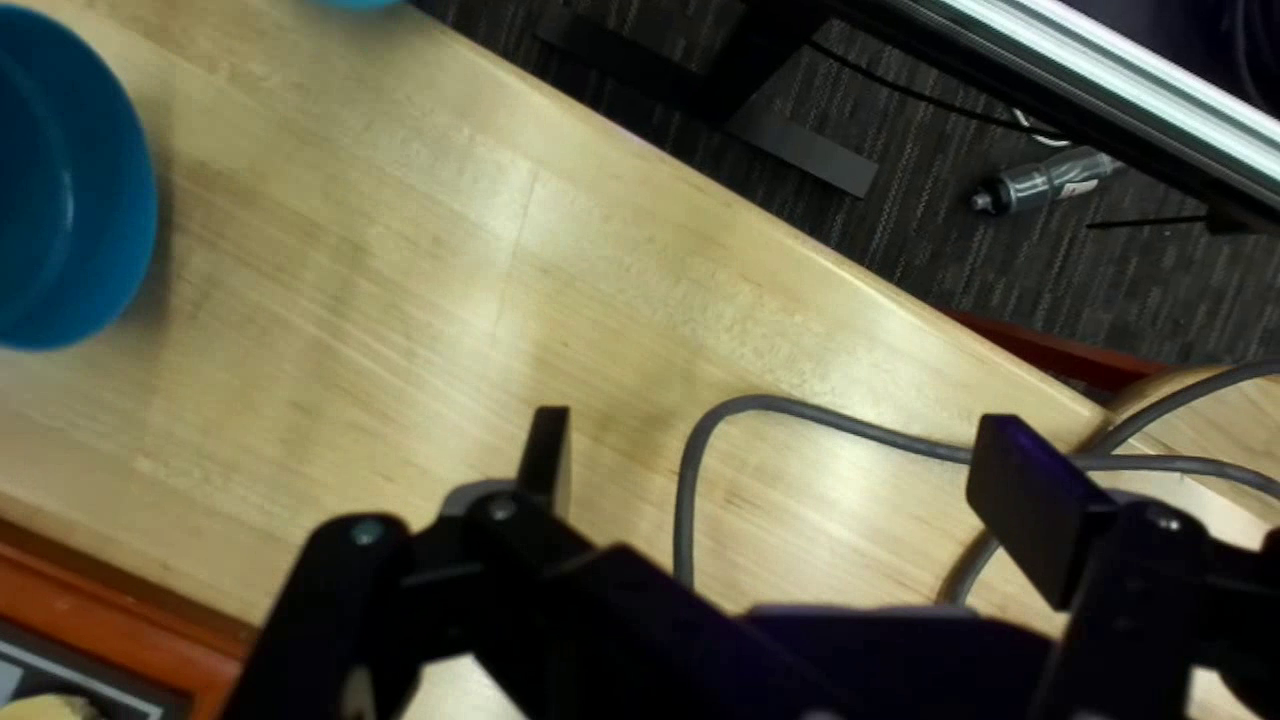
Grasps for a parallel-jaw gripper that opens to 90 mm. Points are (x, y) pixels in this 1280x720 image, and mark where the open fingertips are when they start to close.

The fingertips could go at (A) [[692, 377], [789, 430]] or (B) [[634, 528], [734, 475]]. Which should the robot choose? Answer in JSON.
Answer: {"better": "B", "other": "slips"}

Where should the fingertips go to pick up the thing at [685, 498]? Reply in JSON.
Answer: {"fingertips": [[768, 357], [799, 454]]}

